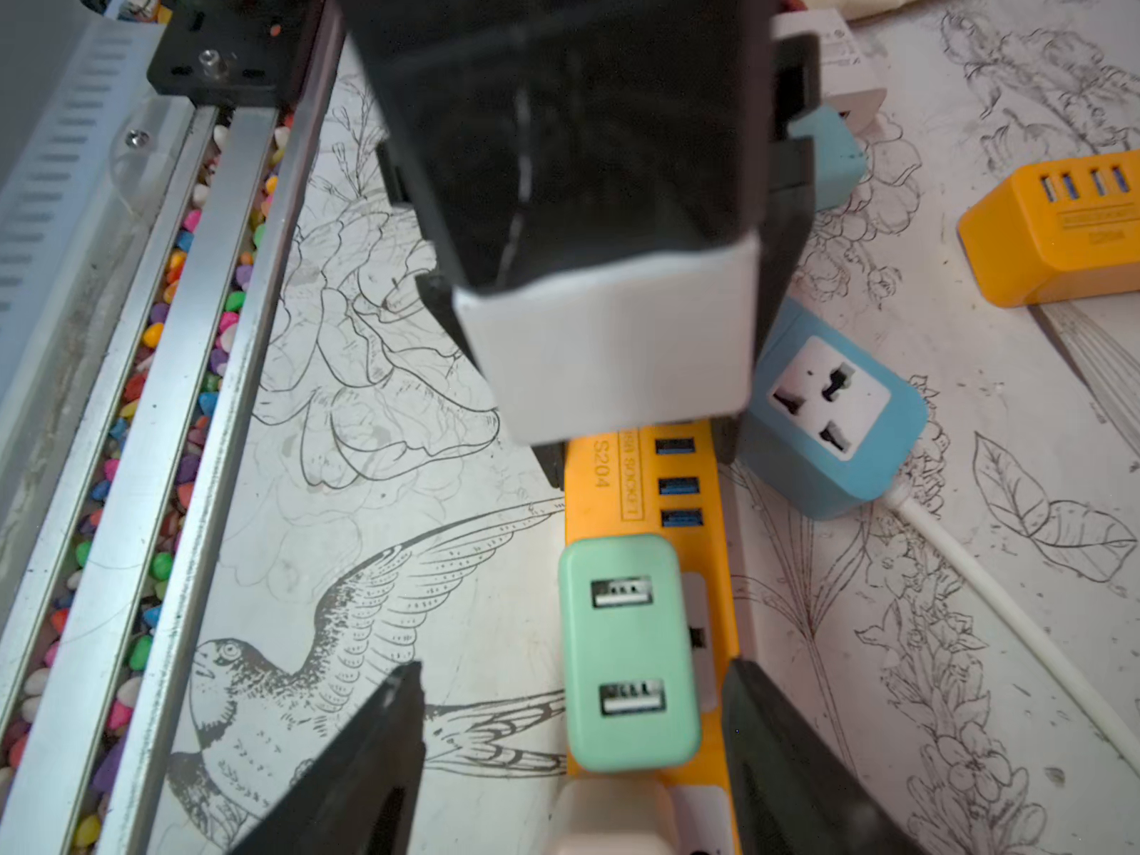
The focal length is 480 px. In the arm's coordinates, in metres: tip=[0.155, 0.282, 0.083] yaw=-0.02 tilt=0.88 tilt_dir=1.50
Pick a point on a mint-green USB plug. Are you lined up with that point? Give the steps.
Mint-green USB plug: at (623, 649)
Spot straight below the gripper: (577, 694)
Offset right in the picture ≈ 0.009 m
Offset up in the picture ≈ 0.008 m
Picture right, in the arm's axes = (cos(yaw), sin(yaw)) = (cos(-0.02), sin(-0.02)) = (1.000, -0.020)
Picture up, in the arm's axes = (-sin(yaw), cos(yaw)) = (0.020, 1.000)
Move = offset right × picture right + offset up × picture up = 0.009 × (1.000, -0.020) + 0.008 × (0.020, 1.000) = (0.009, 0.008) m
Goal = tip + move = (0.155, 0.282) + (0.009, 0.008) = (0.164, 0.290) m
Distance to move = √(0.009² + 0.008²) = 0.012 m
Lined up (within 0.02 m)? 0.012 < 0.02, so yes
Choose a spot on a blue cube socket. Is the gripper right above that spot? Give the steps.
Blue cube socket: at (834, 407)
Spot straight below the gripper: (577, 694)
Offset right in the picture ≈ 0.090 m
Offset up in the picture ≈ 0.080 m
Picture right, in the arm's axes = (cos(yaw), sin(yaw)) = (cos(-0.02), sin(-0.02)) = (1.000, -0.020)
Picture up, in the arm's axes = (-sin(yaw), cos(yaw)) = (0.020, 1.000)
Move = offset right × picture right + offset up × picture up = 0.090 × (1.000, -0.020) + 0.080 × (0.020, 1.000) = (0.092, 0.078) m
Goal = tip + move = (0.155, 0.282) + (0.092, 0.078) = (0.247, 0.360) m
Distance to move = √(0.092² + 0.078²) = 0.121 m
Lined up (within 0.02 m)? 0.121 ≥ 0.02, so no
